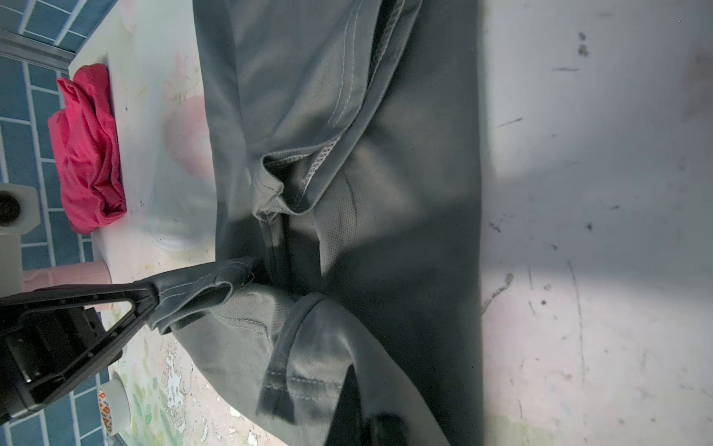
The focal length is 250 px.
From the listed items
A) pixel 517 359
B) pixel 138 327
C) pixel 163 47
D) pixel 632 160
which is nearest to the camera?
pixel 632 160

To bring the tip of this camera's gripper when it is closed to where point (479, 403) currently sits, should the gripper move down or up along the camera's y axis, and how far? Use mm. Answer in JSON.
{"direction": "down", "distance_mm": 34}

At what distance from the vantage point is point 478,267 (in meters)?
0.127

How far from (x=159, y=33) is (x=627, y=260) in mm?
431

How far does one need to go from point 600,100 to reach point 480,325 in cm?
10.4

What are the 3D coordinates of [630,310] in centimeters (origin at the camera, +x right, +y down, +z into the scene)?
(10.7, 2.9, 10.0)

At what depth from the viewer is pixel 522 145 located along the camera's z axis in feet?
0.372

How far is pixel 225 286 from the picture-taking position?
0.523 ft

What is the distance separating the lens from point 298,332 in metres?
0.123

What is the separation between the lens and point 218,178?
214mm

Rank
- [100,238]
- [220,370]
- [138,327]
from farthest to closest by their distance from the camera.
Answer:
[100,238] > [220,370] > [138,327]

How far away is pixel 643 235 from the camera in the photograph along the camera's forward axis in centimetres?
9.6

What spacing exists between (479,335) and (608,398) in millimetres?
52

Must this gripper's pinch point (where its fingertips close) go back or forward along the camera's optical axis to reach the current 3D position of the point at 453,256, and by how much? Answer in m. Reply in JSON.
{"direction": "forward", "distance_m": 0.034}

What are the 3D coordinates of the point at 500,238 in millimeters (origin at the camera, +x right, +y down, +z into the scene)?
(67, 2, 121)

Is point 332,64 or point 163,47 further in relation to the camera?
point 163,47

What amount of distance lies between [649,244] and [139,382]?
0.649 m

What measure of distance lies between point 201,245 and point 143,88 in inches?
8.14

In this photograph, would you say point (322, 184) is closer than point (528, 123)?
No

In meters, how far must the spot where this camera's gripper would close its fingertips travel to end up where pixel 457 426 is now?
0.082

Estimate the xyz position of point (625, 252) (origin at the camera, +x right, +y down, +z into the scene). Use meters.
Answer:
(0.104, 0.007, 0.099)

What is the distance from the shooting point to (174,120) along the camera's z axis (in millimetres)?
279

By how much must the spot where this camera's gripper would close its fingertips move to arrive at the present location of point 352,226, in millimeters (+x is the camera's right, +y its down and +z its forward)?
(-4, -54, 50)

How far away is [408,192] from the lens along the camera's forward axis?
0.133 metres

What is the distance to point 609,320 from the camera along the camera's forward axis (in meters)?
0.103

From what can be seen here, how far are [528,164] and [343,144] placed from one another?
0.291 ft
